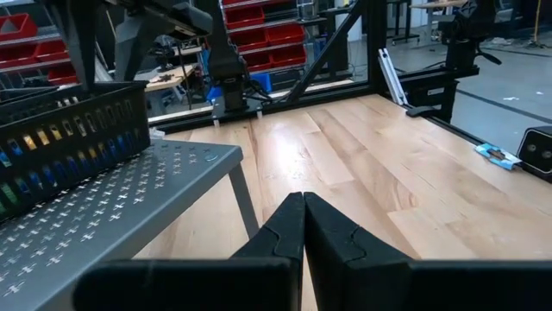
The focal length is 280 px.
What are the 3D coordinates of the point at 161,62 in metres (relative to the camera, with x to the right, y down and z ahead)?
(-0.986, -0.805, 2.346)

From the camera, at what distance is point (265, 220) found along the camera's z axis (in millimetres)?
347

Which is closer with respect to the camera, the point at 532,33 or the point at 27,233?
the point at 27,233

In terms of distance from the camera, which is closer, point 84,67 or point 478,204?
point 84,67

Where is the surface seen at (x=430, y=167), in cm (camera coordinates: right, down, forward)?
(21.4, 1.3, 39.1)

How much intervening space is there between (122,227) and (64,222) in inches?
1.82

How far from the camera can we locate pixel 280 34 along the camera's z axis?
3.740m

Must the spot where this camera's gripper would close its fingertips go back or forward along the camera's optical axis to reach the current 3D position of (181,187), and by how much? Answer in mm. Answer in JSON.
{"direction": "forward", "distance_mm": 67}

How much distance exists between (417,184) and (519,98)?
311.3 centimetres

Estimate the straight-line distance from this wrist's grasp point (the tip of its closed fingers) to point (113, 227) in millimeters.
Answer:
108

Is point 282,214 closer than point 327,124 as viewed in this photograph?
Yes

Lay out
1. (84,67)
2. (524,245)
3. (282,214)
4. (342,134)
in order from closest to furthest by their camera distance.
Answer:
(282,214) < (84,67) < (524,245) < (342,134)

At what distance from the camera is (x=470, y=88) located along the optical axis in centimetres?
302.1

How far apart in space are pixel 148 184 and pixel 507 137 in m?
2.552

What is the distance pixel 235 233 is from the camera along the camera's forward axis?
335 millimetres

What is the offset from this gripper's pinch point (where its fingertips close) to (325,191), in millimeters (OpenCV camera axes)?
(54, 26, 271)

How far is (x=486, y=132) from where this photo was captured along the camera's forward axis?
2.138 m

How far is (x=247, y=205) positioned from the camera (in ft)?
0.800

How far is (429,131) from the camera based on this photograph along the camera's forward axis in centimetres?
48.8

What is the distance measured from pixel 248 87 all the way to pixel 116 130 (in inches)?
22.40

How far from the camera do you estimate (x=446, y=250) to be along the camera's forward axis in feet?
0.869

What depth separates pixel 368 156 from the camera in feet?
1.458

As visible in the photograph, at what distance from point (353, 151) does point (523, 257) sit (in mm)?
260

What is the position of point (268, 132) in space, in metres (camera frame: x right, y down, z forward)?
(-0.021, -0.054, 0.599)

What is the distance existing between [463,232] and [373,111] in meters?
0.378

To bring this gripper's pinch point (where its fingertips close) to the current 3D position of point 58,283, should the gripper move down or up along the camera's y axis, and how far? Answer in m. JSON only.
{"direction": "down", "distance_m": 0.035}

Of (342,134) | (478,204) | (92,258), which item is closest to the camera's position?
(92,258)
